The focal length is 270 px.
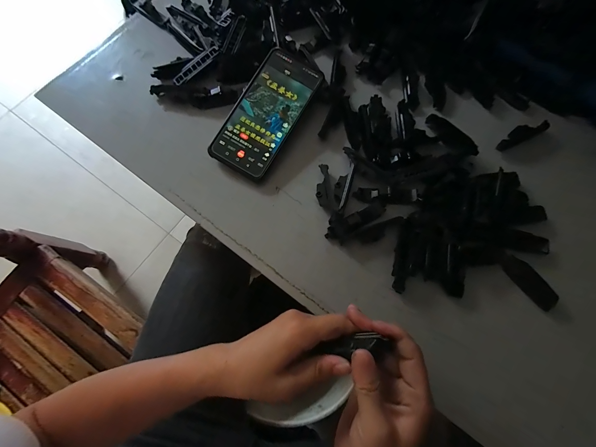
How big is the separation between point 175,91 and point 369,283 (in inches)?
14.30

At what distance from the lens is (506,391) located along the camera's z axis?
0.952 feet

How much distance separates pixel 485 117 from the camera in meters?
0.374

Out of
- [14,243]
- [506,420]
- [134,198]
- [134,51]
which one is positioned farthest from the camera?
[134,198]

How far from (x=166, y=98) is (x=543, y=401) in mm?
588

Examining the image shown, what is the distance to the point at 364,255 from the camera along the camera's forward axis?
31.8 centimetres

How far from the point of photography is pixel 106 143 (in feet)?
1.154

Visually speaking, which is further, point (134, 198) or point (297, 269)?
point (134, 198)

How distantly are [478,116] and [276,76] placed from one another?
0.284m

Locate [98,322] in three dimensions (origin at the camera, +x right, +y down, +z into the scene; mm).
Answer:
(-395, 197, 532)

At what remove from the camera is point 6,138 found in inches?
39.41

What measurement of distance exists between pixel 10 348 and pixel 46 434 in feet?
1.512

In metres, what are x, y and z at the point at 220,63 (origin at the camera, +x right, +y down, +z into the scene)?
(-0.108, -0.224, 0.375)

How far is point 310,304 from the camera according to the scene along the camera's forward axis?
1.001ft

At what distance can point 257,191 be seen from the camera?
340 mm

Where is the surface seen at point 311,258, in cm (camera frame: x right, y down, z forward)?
(1.6, 4.2, 31.9)

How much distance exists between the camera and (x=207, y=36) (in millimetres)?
395

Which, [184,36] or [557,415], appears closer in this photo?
[557,415]

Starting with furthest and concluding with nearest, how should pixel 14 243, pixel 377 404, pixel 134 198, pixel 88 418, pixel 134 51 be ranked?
pixel 134 198, pixel 14 243, pixel 134 51, pixel 88 418, pixel 377 404

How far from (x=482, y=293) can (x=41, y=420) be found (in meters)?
0.450

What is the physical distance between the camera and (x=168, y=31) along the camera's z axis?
400mm

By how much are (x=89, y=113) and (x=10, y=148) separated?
39.52 inches

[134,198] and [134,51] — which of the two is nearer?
[134,51]
